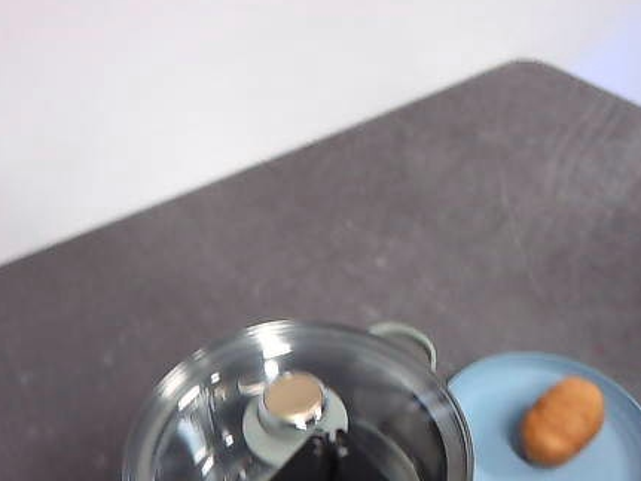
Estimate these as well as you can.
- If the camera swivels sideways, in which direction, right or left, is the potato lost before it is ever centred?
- Left.
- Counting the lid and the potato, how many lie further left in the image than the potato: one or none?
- One.
